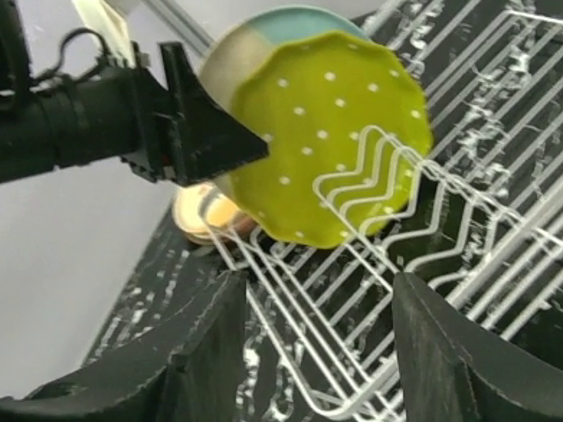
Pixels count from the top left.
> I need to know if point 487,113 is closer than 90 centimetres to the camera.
yep
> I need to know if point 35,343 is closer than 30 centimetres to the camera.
nope
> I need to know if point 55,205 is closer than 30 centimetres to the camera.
nope
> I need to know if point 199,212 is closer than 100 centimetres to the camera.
yep
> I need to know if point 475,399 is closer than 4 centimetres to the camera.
nope
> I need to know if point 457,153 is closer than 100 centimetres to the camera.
yep
